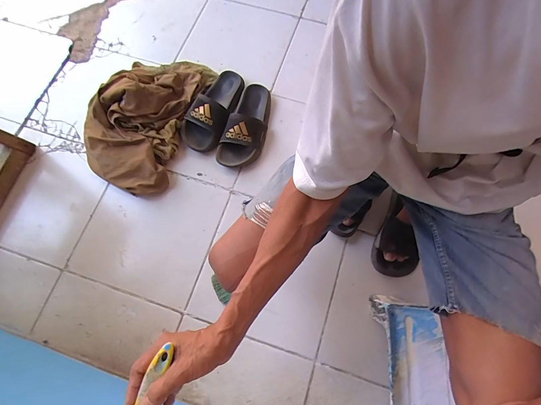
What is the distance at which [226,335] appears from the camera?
36.2 centimetres

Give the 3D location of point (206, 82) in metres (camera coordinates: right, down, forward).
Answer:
(-0.183, -0.344, 0.816)

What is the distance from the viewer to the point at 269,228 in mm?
388

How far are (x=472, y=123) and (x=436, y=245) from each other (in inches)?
11.82

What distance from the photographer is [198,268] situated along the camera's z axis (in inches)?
27.26

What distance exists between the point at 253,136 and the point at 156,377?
0.550 meters

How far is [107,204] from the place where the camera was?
29.14 inches

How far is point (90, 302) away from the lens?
2.194 feet

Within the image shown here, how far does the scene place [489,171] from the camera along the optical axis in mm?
385

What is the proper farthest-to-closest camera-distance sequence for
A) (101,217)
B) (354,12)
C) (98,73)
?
(98,73) → (101,217) → (354,12)

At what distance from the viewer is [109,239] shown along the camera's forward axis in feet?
2.316

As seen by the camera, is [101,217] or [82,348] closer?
[82,348]

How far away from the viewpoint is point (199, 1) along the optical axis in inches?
39.61

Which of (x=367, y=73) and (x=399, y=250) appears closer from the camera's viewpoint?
(x=367, y=73)

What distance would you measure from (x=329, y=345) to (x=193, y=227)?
0.431 meters

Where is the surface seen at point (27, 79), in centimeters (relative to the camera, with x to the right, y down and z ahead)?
(-90.5, -46.0, 105.9)

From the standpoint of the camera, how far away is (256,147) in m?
0.740

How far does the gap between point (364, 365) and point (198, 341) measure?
44.5 cm

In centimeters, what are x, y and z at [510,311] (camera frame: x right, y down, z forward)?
(33.8, 15.4, 39.9)

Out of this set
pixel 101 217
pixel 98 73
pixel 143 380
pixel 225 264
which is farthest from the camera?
pixel 98 73

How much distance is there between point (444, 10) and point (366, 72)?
6.2 cm

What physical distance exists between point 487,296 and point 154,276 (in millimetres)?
657

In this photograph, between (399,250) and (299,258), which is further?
(399,250)
